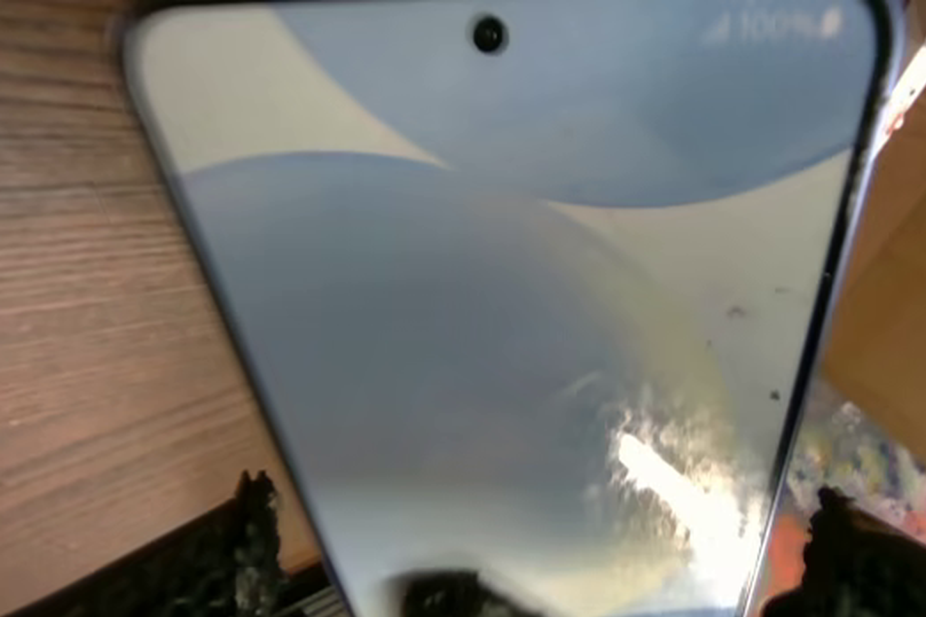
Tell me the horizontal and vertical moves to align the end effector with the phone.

0 inches to the left and 2 inches up

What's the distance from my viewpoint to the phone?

about 2 inches

